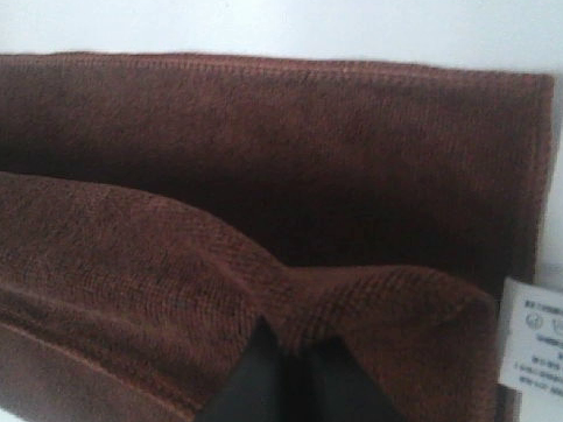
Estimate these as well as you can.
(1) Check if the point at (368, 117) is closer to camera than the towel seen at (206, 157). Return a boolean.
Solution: True
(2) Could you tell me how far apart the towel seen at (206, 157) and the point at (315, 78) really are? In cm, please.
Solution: Approximately 5 centimeters.
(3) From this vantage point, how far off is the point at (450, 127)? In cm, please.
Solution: Approximately 17 centimeters.
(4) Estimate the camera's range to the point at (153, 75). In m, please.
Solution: Approximately 0.22 meters.
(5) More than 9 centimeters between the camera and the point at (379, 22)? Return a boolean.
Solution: True
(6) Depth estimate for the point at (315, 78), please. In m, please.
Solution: Approximately 0.19 meters.
